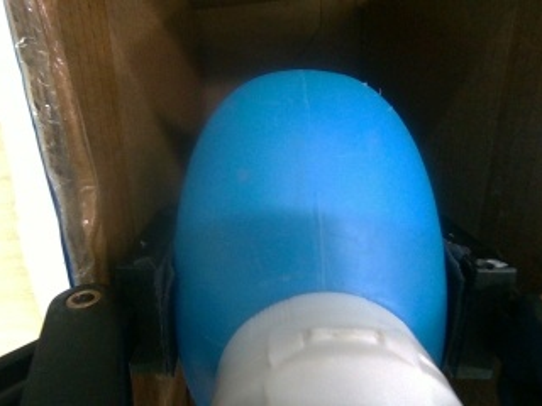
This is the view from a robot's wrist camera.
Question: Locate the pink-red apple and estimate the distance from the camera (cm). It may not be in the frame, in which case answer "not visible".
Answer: not visible

